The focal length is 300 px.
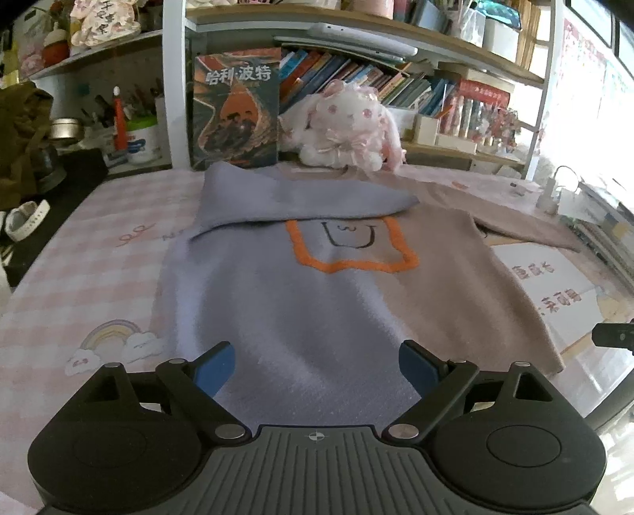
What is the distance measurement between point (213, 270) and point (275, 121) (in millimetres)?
326

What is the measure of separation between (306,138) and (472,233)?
1.103 ft

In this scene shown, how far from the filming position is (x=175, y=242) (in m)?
0.321

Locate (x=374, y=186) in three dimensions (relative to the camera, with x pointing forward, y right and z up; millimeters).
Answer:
(426, 85, 130)

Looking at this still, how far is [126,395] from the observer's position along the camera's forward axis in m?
0.065

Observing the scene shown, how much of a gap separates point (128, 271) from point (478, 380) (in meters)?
0.327

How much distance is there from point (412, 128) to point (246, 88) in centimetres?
40.8

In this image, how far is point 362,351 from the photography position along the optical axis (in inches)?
8.37

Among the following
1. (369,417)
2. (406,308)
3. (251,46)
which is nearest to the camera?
(369,417)

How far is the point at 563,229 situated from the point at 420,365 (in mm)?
605

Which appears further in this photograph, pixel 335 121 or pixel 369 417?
pixel 335 121

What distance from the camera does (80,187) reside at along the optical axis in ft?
1.324

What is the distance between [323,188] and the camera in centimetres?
42.7

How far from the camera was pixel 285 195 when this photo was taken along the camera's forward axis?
0.401 metres

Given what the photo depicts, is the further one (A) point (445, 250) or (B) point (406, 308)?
(A) point (445, 250)

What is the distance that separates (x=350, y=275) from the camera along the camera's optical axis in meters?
0.280

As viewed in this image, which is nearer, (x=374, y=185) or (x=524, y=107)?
(x=374, y=185)

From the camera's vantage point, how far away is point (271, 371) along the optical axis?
0.637 feet

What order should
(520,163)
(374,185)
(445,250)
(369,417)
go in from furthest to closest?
(520,163)
(374,185)
(445,250)
(369,417)

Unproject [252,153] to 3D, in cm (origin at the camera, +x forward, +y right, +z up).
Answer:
(49.6, -11.9, 21.7)

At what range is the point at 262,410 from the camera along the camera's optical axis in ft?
0.558

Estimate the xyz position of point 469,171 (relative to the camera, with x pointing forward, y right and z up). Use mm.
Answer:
(657, 389, 261)

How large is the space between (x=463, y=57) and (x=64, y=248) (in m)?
0.955
